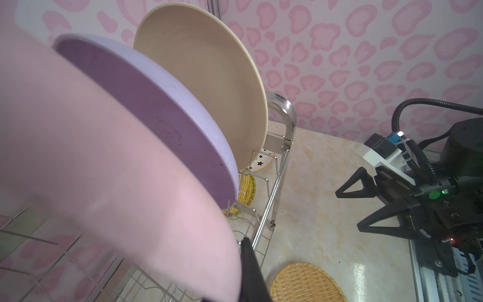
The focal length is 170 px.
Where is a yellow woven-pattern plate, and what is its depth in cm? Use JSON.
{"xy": [302, 283], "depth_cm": 40.7}
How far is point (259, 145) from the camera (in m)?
0.190
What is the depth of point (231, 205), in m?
0.168
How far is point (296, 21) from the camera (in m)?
0.542
